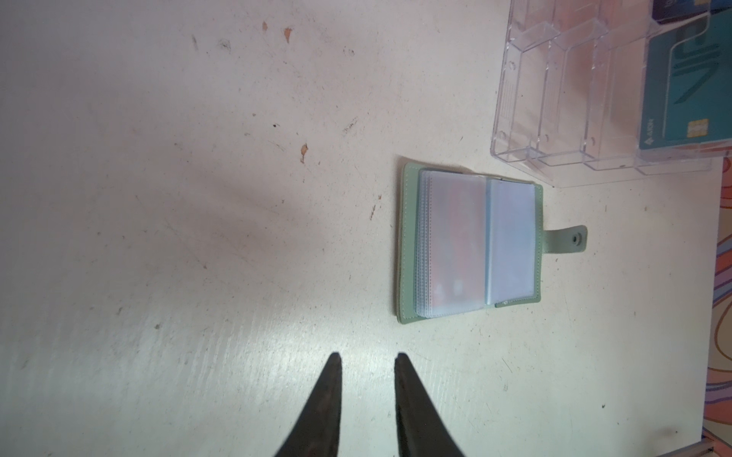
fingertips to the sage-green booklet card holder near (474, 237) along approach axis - 11.0 centimetres
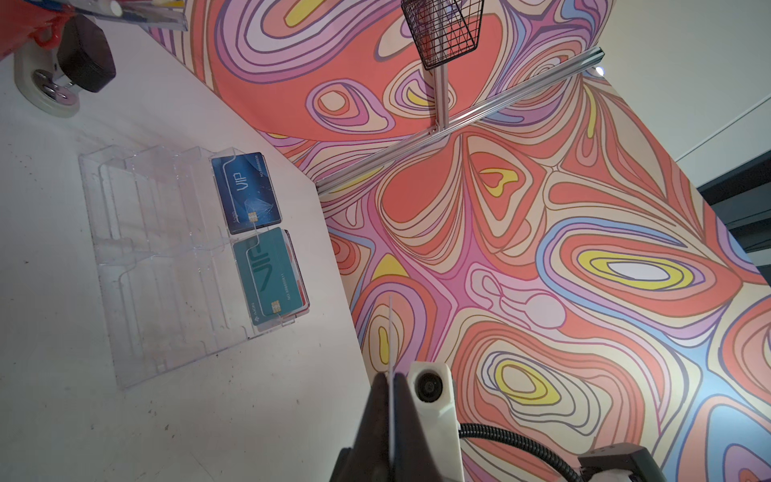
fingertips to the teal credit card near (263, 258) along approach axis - 19.2 centimetres
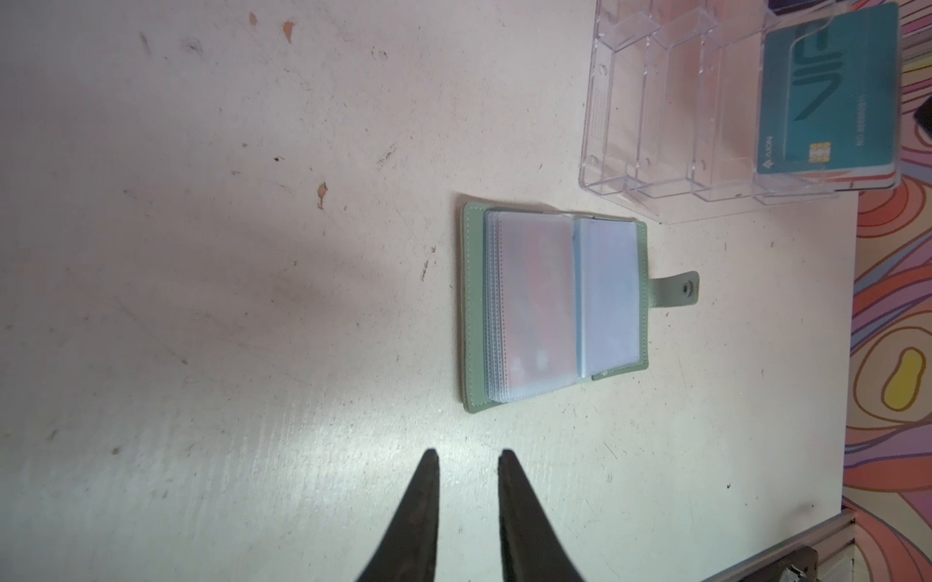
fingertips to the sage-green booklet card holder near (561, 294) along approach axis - 11.2 centimetres
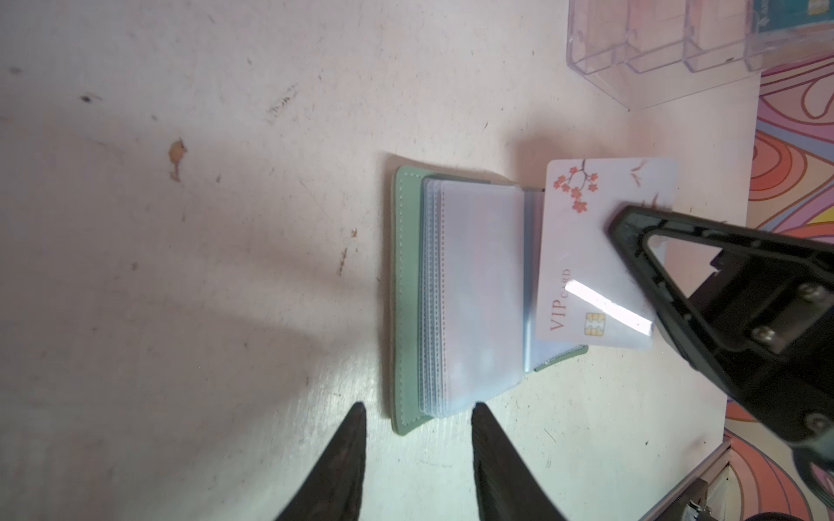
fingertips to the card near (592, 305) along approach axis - 5.7 centimetres
